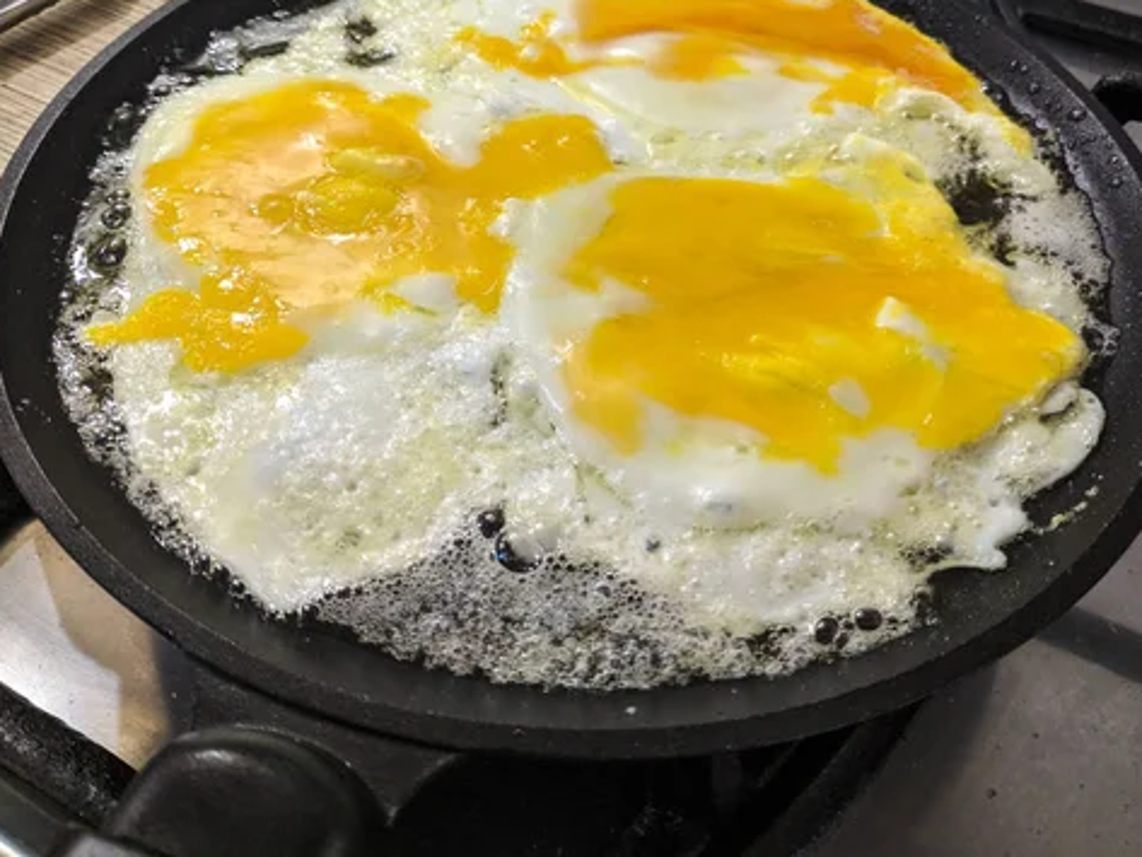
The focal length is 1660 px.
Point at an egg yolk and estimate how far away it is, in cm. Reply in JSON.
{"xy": [732, 30], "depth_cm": 40.0}
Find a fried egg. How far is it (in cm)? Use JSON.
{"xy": [587, 322], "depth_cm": 33.1}
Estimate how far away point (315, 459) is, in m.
0.313
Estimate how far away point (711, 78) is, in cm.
38.6
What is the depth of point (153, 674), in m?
0.328
